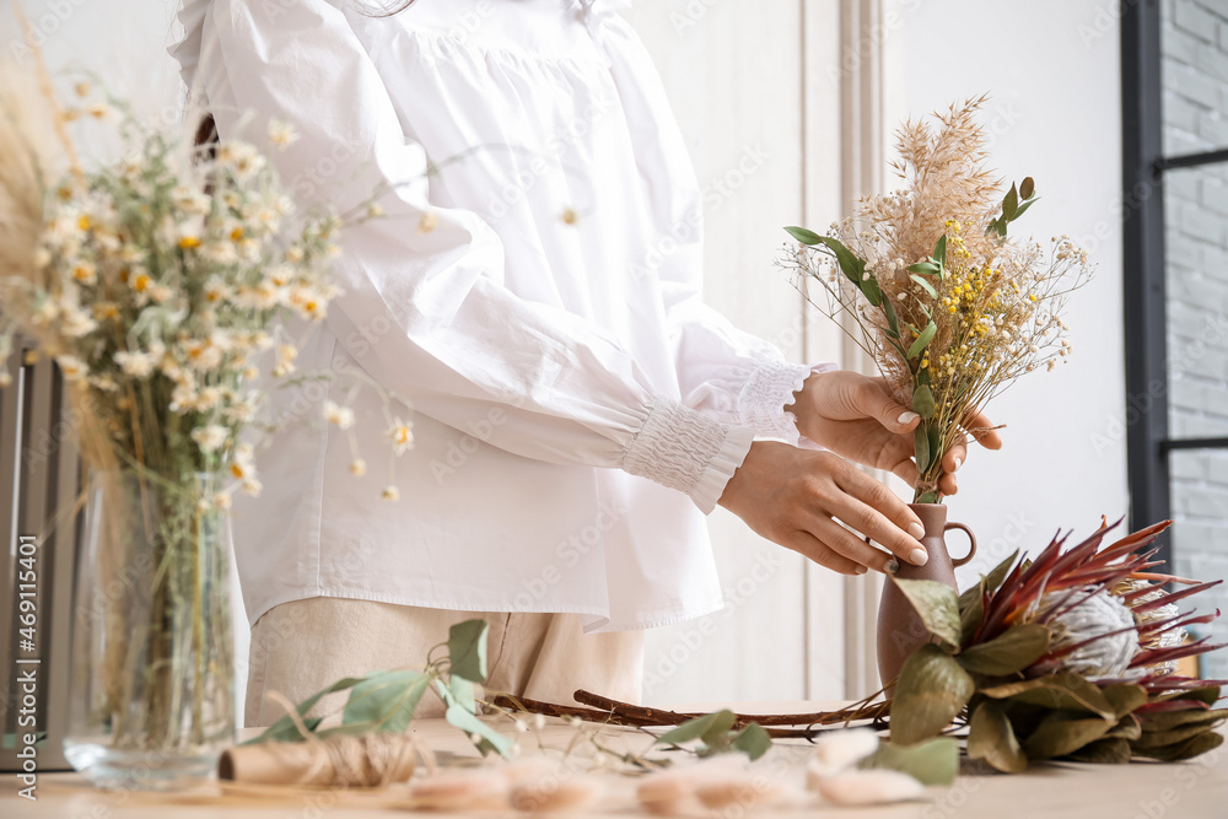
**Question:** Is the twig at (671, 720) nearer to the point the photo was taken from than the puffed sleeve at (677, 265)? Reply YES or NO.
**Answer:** YES.

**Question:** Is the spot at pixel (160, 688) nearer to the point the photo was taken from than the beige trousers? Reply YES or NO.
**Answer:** YES.

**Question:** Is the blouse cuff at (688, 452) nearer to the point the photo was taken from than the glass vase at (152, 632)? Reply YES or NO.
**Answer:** NO.

